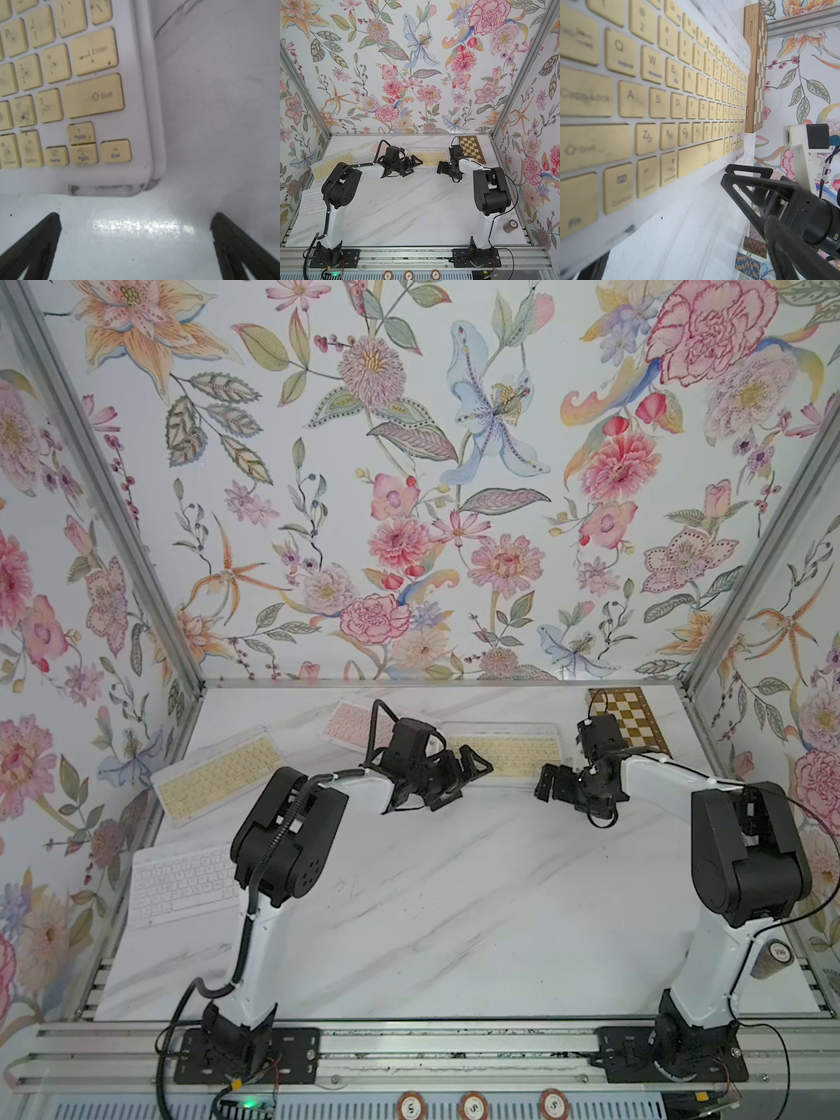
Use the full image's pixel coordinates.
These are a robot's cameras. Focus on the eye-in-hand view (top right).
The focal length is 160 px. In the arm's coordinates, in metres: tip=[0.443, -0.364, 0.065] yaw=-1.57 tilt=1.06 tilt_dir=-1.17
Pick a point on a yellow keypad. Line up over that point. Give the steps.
Yellow keypad: at (636, 102)
Going straight down, the gripper lands at: (672, 218)
Error right in the picture ≈ -0.028 m
Error up in the picture ≈ 0.067 m
Picture right, in the arm's axes = (cos(yaw), sin(yaw)) = (cos(-1.57), sin(-1.57)) = (0.001, -1.000)
Picture up, in the arm's axes = (-sin(yaw), cos(yaw)) = (1.000, 0.001)
Move = error right · picture right + error up · picture up = -0.028 · (0.001, -1.000) + 0.067 · (1.000, 0.001) = (0.067, 0.028) m
New position = tip + move = (0.443, -0.364) + (0.067, 0.028) = (0.510, -0.336) m
Distance to move = √(0.067² + 0.028²) = 0.073 m
Lined up before the move (within 0.02 m)? 0.073 ≥ 0.02, so no
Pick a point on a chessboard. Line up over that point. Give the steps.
Chessboard: at (756, 72)
Going straight down, the gripper lands at: (672, 218)
Error right in the picture ≈ 0.283 m
Error up in the picture ≈ 0.144 m
Picture right, in the arm's axes = (cos(yaw), sin(yaw)) = (cos(-1.57), sin(-1.57)) = (0.001, -1.000)
Picture up, in the arm's axes = (-sin(yaw), cos(yaw)) = (1.000, 0.001)
Move = error right · picture right + error up · picture up = 0.283 · (0.001, -1.000) + 0.144 · (1.000, 0.001) = (0.144, -0.283) m
New position = tip + move = (0.443, -0.364) + (0.144, -0.283) = (0.587, -0.647) m
Distance to move = √(0.144² + (-0.283)²) = 0.318 m
Lined up before the move (within 0.02 m)? 0.318 ≥ 0.02, so no
